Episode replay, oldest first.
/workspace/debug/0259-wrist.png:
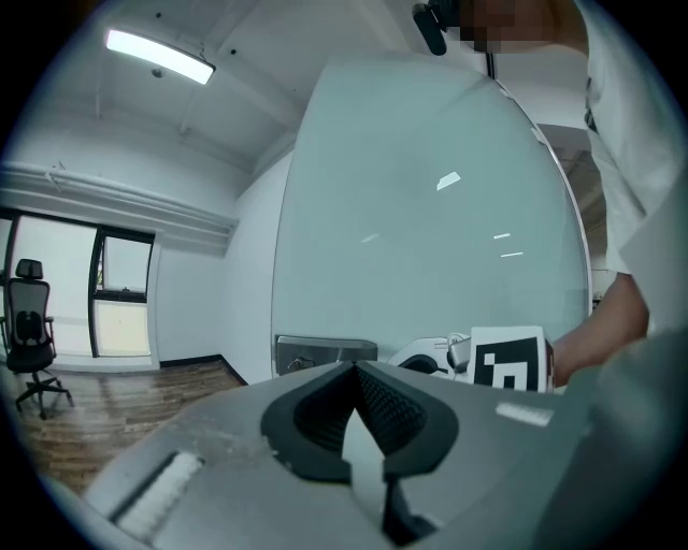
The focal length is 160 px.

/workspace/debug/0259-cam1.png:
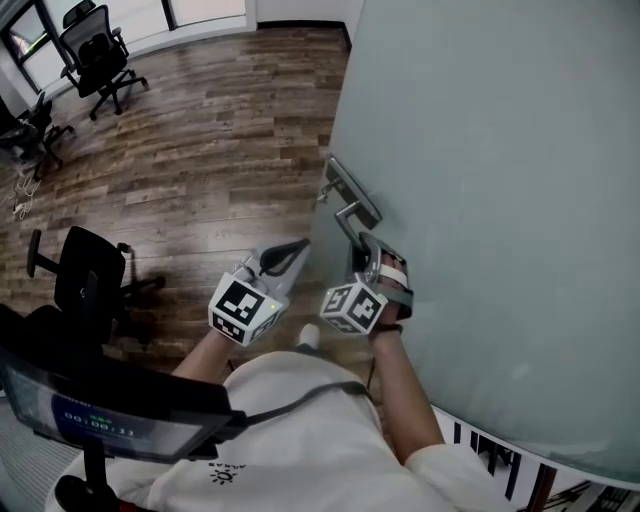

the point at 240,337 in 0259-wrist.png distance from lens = 1.47 metres
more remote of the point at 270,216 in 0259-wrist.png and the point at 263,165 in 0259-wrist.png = the point at 263,165 in 0259-wrist.png
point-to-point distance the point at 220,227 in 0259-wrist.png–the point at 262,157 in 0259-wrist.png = 1.23 metres
